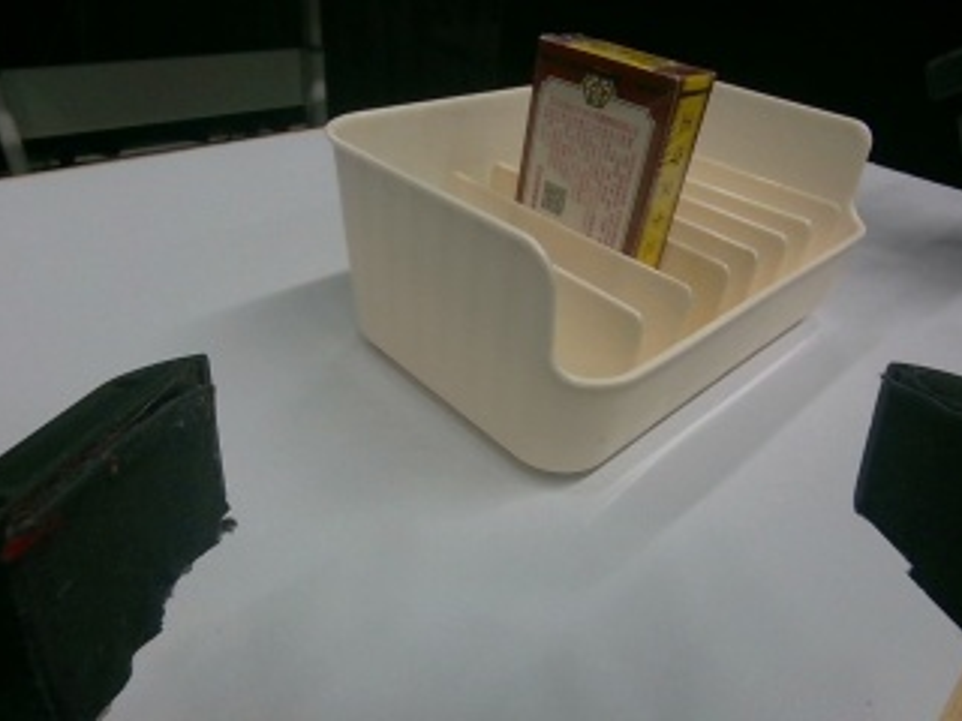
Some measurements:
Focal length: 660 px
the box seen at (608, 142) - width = 6 centimetres
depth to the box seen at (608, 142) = 24 centimetres
